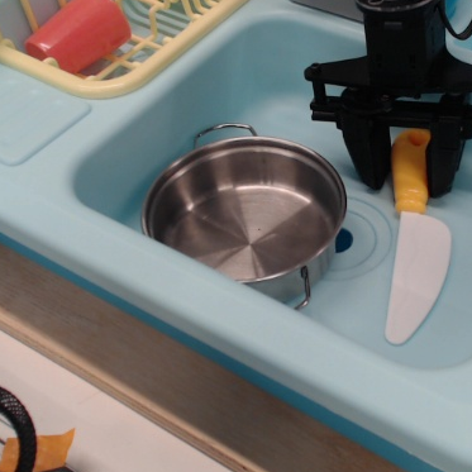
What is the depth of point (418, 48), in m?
0.354
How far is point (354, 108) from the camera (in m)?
0.386
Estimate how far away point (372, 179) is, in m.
0.408
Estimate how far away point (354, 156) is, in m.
0.401
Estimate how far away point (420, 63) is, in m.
0.359
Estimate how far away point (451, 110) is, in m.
0.373
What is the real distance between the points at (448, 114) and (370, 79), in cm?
4.2
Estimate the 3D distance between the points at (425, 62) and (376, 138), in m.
0.061
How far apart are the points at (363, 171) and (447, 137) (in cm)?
5.3
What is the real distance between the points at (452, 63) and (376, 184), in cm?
7.7
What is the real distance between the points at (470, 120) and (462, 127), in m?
0.006
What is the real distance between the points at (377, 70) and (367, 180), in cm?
6.7
